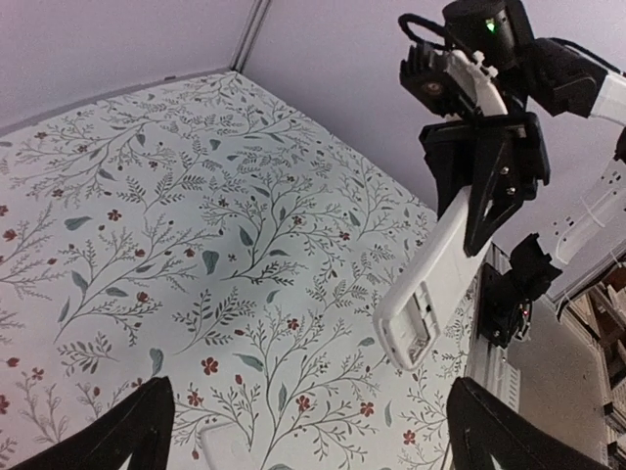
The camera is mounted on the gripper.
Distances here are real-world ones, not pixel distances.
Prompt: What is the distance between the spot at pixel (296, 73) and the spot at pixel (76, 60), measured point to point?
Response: 48.9 cm

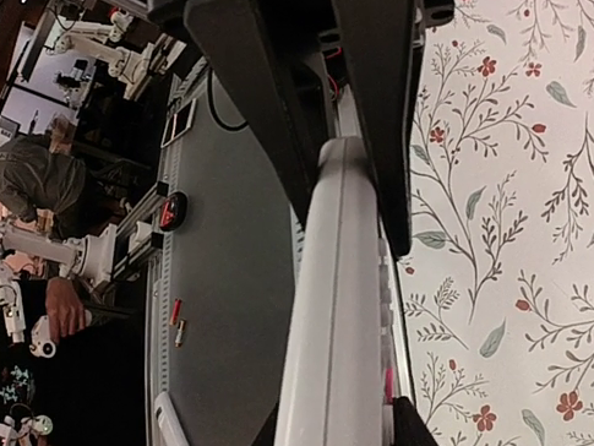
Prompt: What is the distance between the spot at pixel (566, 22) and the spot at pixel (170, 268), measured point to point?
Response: 67.9 cm

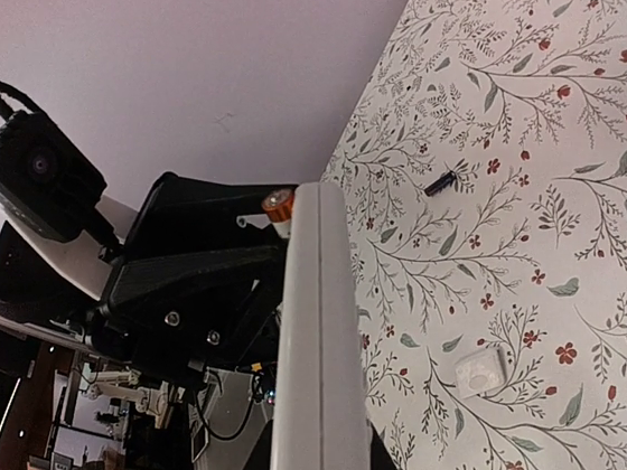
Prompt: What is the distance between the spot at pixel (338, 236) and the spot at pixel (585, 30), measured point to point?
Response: 37.0 cm

